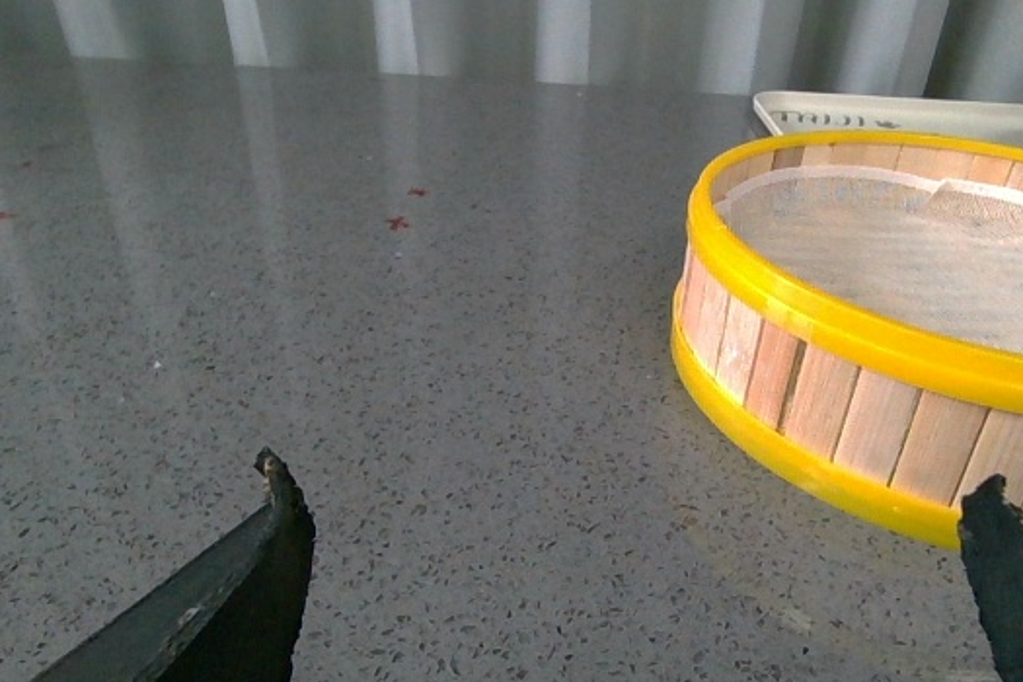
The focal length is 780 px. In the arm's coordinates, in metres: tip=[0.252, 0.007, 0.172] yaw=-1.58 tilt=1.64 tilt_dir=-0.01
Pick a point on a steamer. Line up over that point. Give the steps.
Steamer: at (912, 345)
Going straight down, the gripper lands: below the image
Gap right in the image ≈ 0.089 m
Gap up in the image ≈ 0.111 m
Image right, in the arm's axes = (cos(yaw), sin(yaw)) = (cos(-1.58), sin(-1.58)) = (-0.009, -1.000)
Image up, in the arm's axes = (-sin(yaw), cos(yaw)) = (1.000, -0.009)
Move = gap right × image right + gap up × image up = 0.089 × (-0.009, -1.000) + 0.111 × (1.000, -0.009) = (0.110, -0.090) m
Goal = tip + move = (0.252, 0.007) + (0.110, -0.090) = (0.362, -0.083) m
Length of the move = √(0.110² + (-0.090)²) = 0.142 m
Lined up before moving (within 0.02 m)? 0.142 ≥ 0.02, so no
